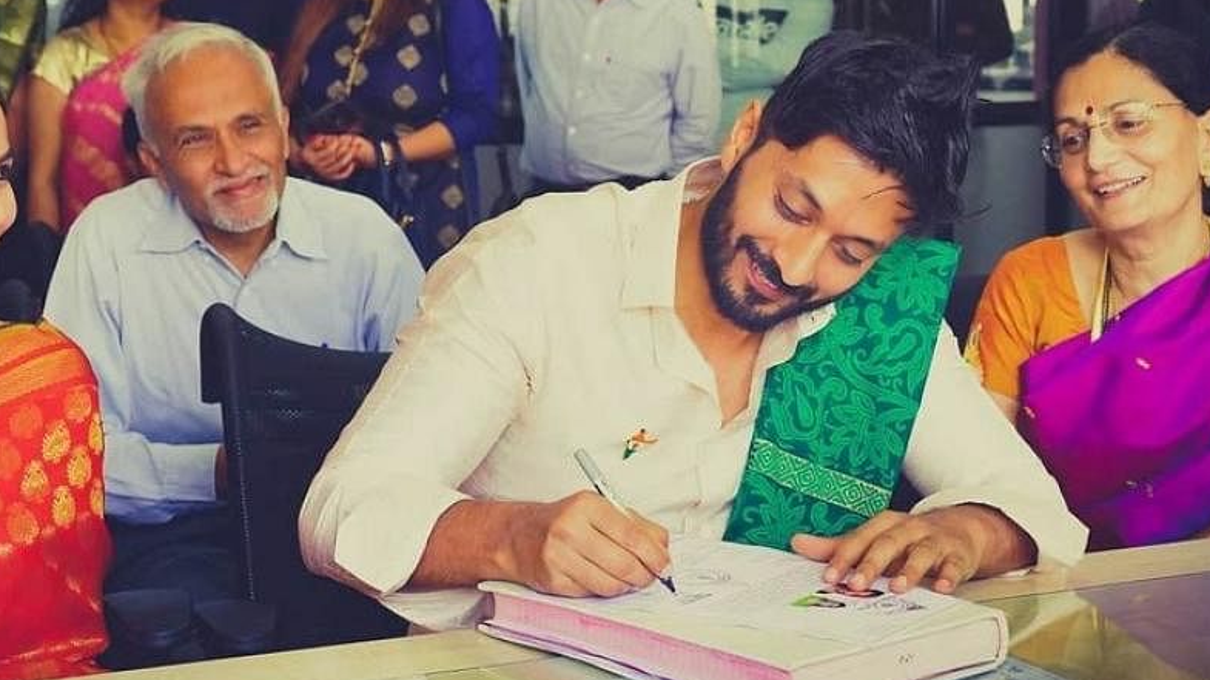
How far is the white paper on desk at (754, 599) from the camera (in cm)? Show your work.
Opposite edges: (493, 594), (964, 602)
True size ≈ 39.4 cm
Apparent size = sqrt((964 - 493)^2 + (602 - 594)^2) = 471 px
Focal length ≈ 1720 px
Distance from the camera = focal length * true size / apparent size = 1720 * 39.4 / 471 = 143.9 cm
